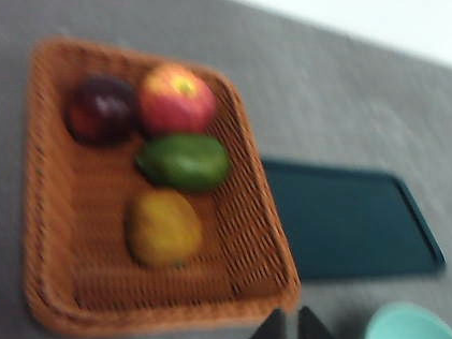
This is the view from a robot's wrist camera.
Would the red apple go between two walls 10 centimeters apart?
yes

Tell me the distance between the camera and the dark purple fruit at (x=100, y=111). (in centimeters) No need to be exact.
approx. 41 centimeters

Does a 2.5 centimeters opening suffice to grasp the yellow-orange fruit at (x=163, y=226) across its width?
no

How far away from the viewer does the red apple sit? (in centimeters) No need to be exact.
approx. 44 centimeters

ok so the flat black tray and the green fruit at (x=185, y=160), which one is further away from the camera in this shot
the flat black tray

